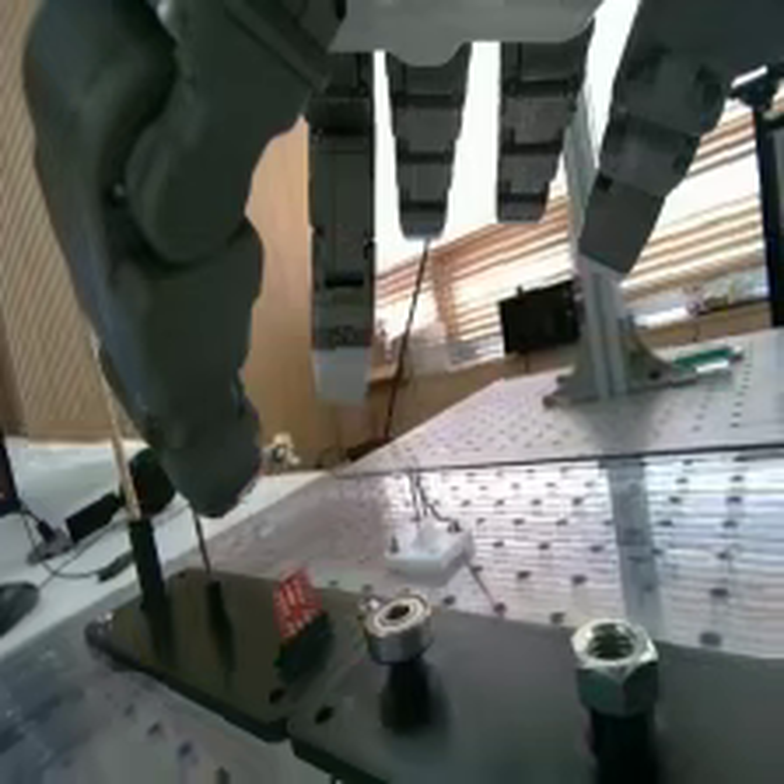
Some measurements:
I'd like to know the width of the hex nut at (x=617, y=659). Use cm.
1.7
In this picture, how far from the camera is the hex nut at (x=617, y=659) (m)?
0.119
